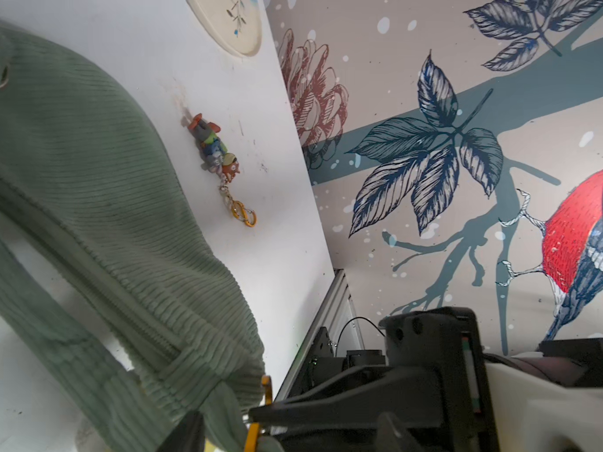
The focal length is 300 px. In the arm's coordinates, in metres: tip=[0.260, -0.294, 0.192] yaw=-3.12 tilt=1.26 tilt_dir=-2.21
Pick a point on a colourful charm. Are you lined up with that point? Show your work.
Colourful charm: pixel (215, 148)
Where the gripper would land, going straight down: (294, 425)
Offset right in the picture ~ 0.107 m, ignoring height (the point only appears left of the landing spot because of the viewpoint)
Offset up in the picture ~ 0.250 m
Picture right, in the arm's axes = (cos(yaw), sin(yaw)) = (cos(-3.12), sin(-3.12)) = (-1.000, -0.022)
Picture up, in the arm's axes = (-sin(yaw), cos(yaw)) = (0.022, -1.000)
Move = offset right * picture right + offset up * picture up = 0.107 * (-1.000, -0.022) + 0.250 * (0.022, -1.000) = (-0.101, -0.252) m
Target = tip + move = (0.260, -0.294) + (-0.101, -0.252) = (0.159, -0.546) m
Length of the move = sqrt((-0.101)**2 + (-0.252)**2) = 0.271 m
Lined up (within 0.02 m)? 0.271 >= 0.02, so no
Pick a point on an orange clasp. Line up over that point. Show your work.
Orange clasp: pixel (252, 445)
Where the gripper would land, going straight down: (294, 425)
Offset right in the picture ~ 0.017 m, ignoring height (the point only appears left of the landing spot because of the viewpoint)
Offset up in the picture ~ -0.009 m
Picture right, in the arm's axes = (cos(yaw), sin(yaw)) = (cos(-3.12), sin(-3.12)) = (-1.000, -0.022)
Picture up, in the arm's axes = (-sin(yaw), cos(yaw)) = (0.022, -1.000)
Move = offset right * picture right + offset up * picture up = 0.017 * (-1.000, -0.022) + (-0.009) * (0.022, -1.000) = (-0.017, 0.009) m
Target = tip + move = (0.260, -0.294) + (-0.017, 0.009) = (0.243, -0.285) m
Length of the move = sqrt((-0.017)**2 + 0.009**2) = 0.019 m
Already lined up (within 0.02 m)? 0.019 < 0.02, so yes
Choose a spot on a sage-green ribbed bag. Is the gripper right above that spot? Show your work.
Sage-green ribbed bag: pixel (82, 191)
Where the gripper would land, going straight down: (294, 425)
Offset right in the picture ~ -0.011 m
Offset up in the picture ~ 0.123 m
Picture right, in the arm's axes = (cos(yaw), sin(yaw)) = (cos(-3.12), sin(-3.12)) = (-1.000, -0.022)
Picture up, in the arm's axes = (-sin(yaw), cos(yaw)) = (0.022, -1.000)
Move = offset right * picture right + offset up * picture up = -0.011 * (-1.000, -0.022) + 0.123 * (0.022, -1.000) = (0.014, -0.123) m
Target = tip + move = (0.260, -0.294) + (0.014, -0.123) = (0.274, -0.417) m
Length of the move = sqrt(0.014**2 + (-0.123)**2) = 0.124 m
Lined up (within 0.02 m)? 0.124 >= 0.02, so no
